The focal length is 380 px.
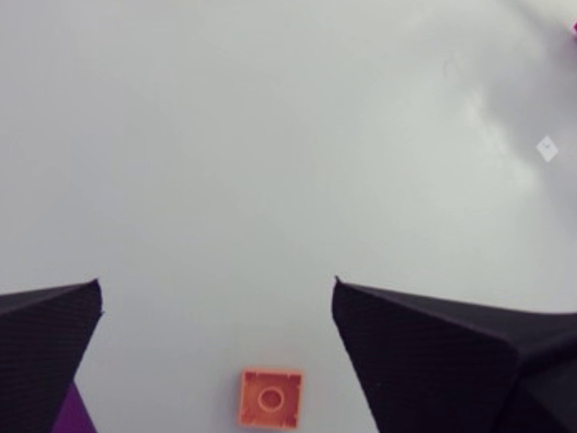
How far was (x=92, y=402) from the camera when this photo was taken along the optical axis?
0.200 meters

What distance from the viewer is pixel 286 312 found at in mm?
214

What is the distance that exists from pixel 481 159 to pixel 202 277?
20.0 centimetres

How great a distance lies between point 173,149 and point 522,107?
0.267 meters

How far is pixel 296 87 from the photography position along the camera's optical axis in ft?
0.842

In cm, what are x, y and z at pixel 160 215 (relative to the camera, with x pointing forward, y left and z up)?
(23.5, 8.3, 0.0)

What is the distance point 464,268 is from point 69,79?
0.344 metres

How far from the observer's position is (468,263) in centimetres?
21.5

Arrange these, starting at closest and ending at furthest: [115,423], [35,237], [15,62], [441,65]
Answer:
[115,423] → [35,237] → [441,65] → [15,62]

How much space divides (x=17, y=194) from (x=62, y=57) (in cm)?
14.1

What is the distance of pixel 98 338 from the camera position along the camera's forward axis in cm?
21.3

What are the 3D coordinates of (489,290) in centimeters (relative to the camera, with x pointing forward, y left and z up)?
(21.0, -12.8, -4.7)

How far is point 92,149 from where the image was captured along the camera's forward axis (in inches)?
9.95

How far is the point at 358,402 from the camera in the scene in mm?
197

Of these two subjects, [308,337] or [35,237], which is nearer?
[308,337]

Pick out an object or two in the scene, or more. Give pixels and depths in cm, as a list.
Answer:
- orange brick (270, 398): 19.2 cm

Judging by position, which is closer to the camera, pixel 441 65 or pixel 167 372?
pixel 167 372

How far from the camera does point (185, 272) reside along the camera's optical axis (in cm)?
22.4
